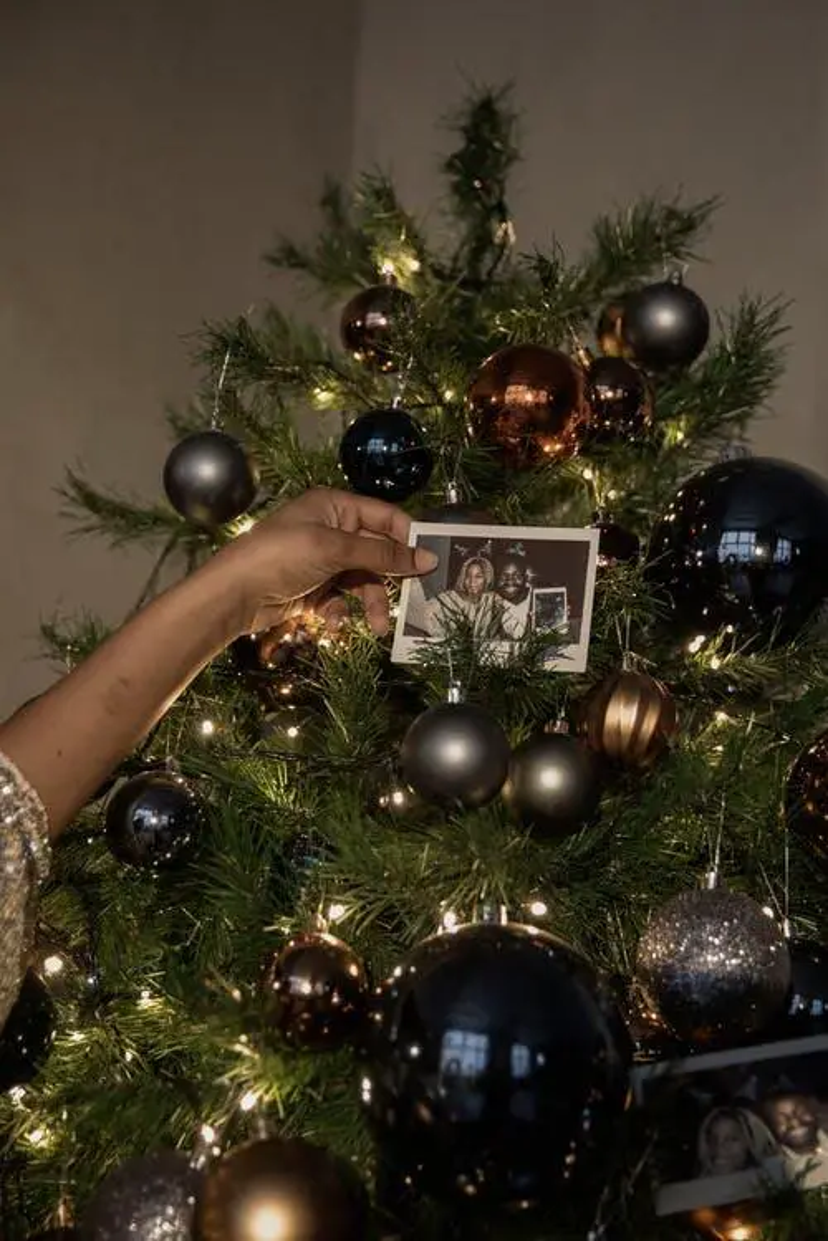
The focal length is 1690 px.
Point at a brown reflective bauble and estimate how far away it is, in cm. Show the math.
Position in the image: (527, 404)
Edge pixels: (520, 344), (535, 464)
Apparent span = √((535 − 520)² + (464 − 344)²) = 121 px
Physical span ≈ 7.5 cm
Depth = focal length × physical span / apparent span = 1690 × 7.5 / 121 = 104.8 cm
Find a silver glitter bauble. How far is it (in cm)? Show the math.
Position in the image: (714, 967)
Edge pixels: (673, 897), (754, 1033)
Apparent span = √((754 − 673)² + (1033 − 897)²) = 158 px
Physical span ≈ 8.4 cm
Depth = focal length × physical span / apparent span = 1690 × 8.4 / 158 = 89.8 cm
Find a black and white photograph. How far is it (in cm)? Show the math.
Position in the image: (502, 591)
Edge pixels: (401, 594), (593, 586)
Apparent span = √((593 − 401)² + (594 − 586)²) = 192 px
Physical span ≈ 11.5 cm
Depth = focal length × physical span / apparent span = 1690 × 11.5 / 192 = 101.2 cm
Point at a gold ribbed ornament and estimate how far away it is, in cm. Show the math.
Position in the image: (630, 718)
Edge pixels: (580, 732), (674, 705)
Apparent span = √((674 − 580)² + (732 − 705)²) = 98 px
Physical span ≈ 5.5 cm
Depth = focal length × physical span / apparent span = 1690 × 5.5 / 98 = 94.8 cm
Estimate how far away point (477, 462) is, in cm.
110.4
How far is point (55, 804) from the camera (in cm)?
96.4
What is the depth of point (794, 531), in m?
1.009
